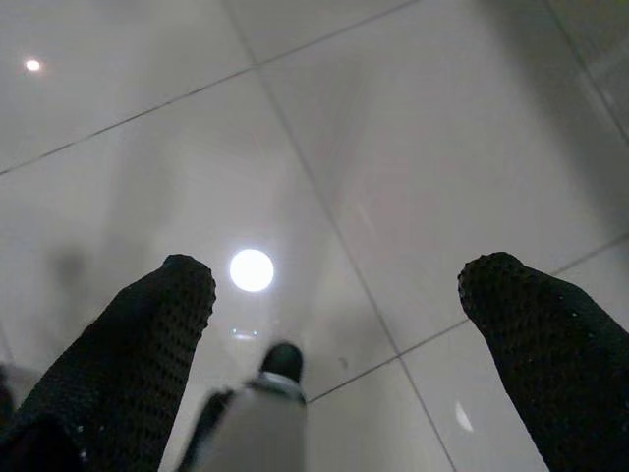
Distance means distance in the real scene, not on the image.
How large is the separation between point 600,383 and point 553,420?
1.3 cm

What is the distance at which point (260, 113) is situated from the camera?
677 mm

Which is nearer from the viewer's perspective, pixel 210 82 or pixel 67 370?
pixel 67 370

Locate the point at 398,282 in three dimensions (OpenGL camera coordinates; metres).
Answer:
(0.136, -0.079, -0.639)

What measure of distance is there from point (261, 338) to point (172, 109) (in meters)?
0.41

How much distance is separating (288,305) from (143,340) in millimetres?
577

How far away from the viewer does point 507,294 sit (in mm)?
84

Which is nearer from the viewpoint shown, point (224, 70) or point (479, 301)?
point (479, 301)

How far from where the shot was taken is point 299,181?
661 mm

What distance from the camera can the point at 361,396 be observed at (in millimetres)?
619

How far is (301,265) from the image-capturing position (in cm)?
64.5

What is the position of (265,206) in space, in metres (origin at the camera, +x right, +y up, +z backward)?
(-0.079, 0.044, -0.656)

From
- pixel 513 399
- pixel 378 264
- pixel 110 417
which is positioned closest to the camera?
pixel 110 417

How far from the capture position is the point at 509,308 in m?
0.08

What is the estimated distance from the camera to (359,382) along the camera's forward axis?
621 millimetres

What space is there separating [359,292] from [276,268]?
13.8 centimetres

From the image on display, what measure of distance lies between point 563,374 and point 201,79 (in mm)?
717

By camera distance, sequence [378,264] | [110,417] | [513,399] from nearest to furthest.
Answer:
[110,417]
[513,399]
[378,264]

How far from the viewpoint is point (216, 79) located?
2.236 ft

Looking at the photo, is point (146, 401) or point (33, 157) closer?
point (146, 401)

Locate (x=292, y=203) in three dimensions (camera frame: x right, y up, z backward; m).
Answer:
(-0.035, 0.050, -0.657)

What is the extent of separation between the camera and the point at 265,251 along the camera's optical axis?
0.65 m

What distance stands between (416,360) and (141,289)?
60.8 cm
